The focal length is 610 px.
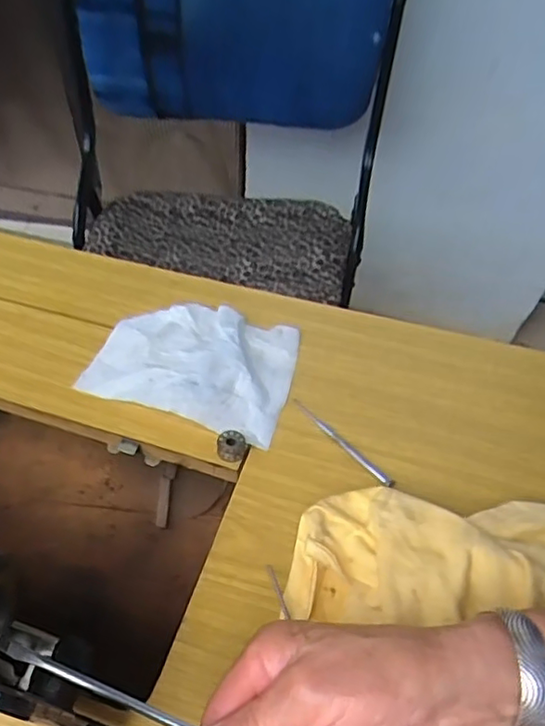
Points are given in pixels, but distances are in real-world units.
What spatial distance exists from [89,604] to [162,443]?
0.773ft

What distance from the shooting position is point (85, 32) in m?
0.978

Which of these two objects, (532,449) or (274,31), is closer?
(532,449)

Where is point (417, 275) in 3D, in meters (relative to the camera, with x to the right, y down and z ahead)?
(0.290, -0.160, 1.403)

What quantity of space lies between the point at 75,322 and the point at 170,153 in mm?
1088

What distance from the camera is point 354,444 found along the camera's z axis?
450mm

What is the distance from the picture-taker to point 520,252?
1.376m

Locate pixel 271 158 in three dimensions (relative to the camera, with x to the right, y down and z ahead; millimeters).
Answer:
(-14, -341, 1195)

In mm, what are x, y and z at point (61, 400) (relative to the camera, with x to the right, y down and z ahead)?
(-167, 30, 468)

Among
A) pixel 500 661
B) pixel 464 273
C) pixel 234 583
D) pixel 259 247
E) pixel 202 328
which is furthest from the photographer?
pixel 464 273

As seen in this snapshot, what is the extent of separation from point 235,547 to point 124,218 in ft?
2.649

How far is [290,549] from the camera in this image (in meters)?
0.395

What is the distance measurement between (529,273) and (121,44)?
2.937 ft

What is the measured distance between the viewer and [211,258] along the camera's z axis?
105.8 cm

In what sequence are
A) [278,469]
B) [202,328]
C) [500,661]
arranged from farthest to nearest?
[202,328] > [278,469] > [500,661]

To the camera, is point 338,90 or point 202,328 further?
point 338,90

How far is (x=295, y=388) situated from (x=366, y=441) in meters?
0.069

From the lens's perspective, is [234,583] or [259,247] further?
[259,247]

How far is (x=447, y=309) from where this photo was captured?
4.835 ft

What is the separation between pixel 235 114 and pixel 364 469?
2.557 ft

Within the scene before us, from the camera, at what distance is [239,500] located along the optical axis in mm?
417

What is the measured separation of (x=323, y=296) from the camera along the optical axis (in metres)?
0.968

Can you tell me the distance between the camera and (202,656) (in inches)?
13.53
